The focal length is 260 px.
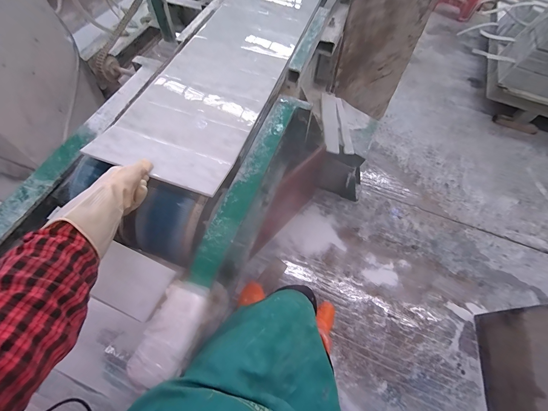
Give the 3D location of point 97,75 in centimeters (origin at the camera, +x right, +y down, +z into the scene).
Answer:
(-93.1, -68.8, 137.4)

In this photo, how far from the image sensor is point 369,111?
1.532m

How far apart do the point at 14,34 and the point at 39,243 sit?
48.21 inches

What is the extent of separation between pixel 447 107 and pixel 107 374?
2.347m

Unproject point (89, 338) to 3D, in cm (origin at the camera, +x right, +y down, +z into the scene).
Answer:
(-71.1, 51.1, 99.9)

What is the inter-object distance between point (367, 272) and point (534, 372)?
60.3 cm

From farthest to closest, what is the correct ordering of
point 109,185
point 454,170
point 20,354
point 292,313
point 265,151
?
point 454,170, point 265,151, point 292,313, point 109,185, point 20,354

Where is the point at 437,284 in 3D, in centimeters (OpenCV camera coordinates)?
(75.9, 36.8, 120.7)

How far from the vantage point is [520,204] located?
1.397 meters

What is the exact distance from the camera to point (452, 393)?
1.012 metres

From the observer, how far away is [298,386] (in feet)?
1.745

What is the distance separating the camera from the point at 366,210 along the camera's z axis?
137.1cm

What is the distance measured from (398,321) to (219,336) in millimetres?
927

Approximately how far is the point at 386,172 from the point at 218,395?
4.608 feet

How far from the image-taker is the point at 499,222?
4.449 ft

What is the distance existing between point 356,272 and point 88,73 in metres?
1.695

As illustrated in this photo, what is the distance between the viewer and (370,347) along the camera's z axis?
1071 millimetres

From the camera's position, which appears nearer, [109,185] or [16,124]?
[109,185]

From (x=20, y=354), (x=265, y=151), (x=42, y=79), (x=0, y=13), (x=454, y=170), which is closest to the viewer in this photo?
(x=20, y=354)

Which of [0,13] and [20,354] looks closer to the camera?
[20,354]

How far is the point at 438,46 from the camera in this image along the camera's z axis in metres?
2.007

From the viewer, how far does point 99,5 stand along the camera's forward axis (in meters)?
2.057

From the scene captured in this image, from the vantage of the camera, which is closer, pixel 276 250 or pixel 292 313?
pixel 292 313
